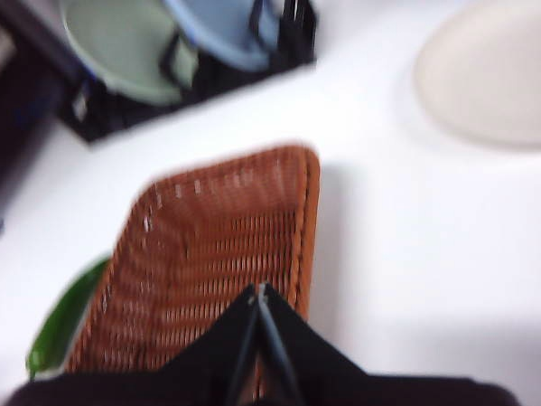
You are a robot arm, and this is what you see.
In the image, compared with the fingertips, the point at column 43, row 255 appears higher.
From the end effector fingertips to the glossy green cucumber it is 32.2 centimeters.
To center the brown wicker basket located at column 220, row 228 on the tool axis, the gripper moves 4.0 centimeters to the left and 9.0 centimeters down.
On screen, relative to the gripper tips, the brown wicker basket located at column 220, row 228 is higher.
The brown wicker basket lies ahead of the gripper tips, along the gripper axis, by 27.9 centimeters.
